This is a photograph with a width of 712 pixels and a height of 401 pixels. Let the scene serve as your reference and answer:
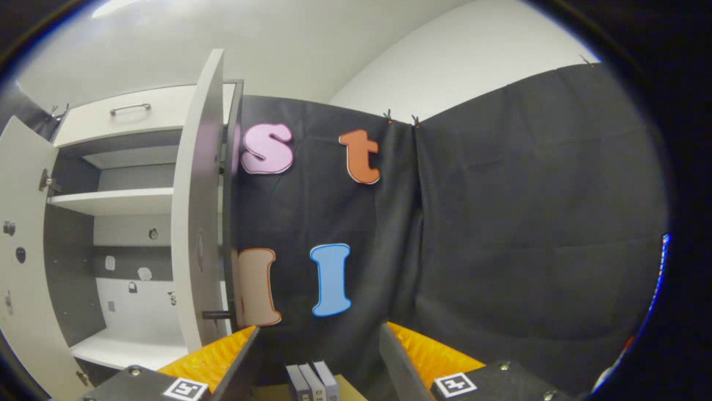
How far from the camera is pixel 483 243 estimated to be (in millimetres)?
610

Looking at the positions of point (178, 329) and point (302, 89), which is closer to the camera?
point (178, 329)

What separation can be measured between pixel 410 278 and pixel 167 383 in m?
0.777

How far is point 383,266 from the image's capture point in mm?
724

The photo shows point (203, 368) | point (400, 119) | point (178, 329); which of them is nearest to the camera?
point (203, 368)

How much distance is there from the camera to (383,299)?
689 millimetres

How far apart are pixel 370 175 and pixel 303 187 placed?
25.2cm

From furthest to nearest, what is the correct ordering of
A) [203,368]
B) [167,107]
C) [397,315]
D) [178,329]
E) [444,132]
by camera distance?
[444,132], [397,315], [178,329], [167,107], [203,368]

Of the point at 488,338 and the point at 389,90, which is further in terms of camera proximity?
the point at 389,90

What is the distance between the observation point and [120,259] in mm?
386

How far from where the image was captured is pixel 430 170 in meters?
0.867

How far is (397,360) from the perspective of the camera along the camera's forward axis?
98mm

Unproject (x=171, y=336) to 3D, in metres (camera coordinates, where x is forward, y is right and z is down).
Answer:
(0.414, -0.526, 0.437)

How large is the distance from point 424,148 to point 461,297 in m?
0.648

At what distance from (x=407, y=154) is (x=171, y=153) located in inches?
32.95

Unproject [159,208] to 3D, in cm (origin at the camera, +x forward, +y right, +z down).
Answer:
(41.0, -45.2, 0.4)

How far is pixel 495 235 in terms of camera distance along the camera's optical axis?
58.5 cm

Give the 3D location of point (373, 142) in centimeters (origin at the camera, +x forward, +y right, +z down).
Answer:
(93.1, 7.6, -26.7)

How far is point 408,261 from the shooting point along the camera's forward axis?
76.1 cm

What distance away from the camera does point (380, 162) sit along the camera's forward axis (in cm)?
90.1

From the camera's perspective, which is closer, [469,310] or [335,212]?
[469,310]

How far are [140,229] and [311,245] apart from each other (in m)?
0.527

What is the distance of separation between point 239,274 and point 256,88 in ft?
7.597
